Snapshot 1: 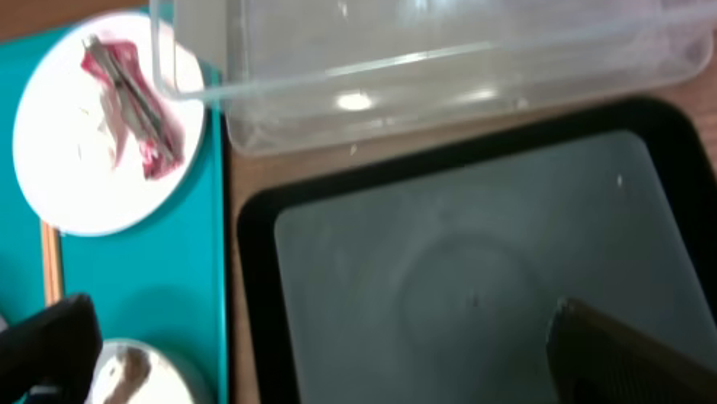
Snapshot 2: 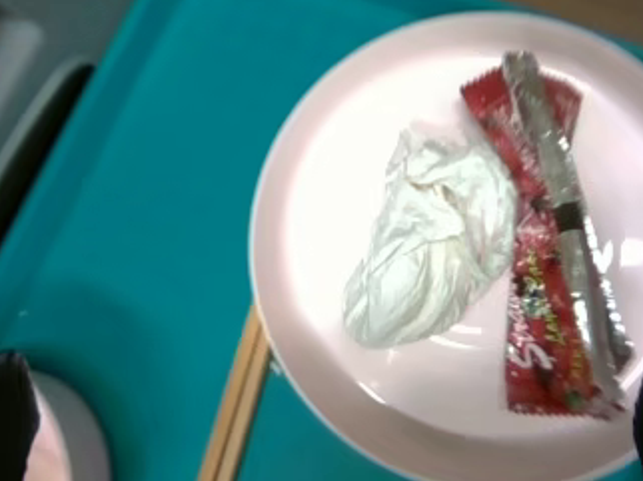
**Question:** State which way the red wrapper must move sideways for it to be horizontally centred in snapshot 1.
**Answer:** right

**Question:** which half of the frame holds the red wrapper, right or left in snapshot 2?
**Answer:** right

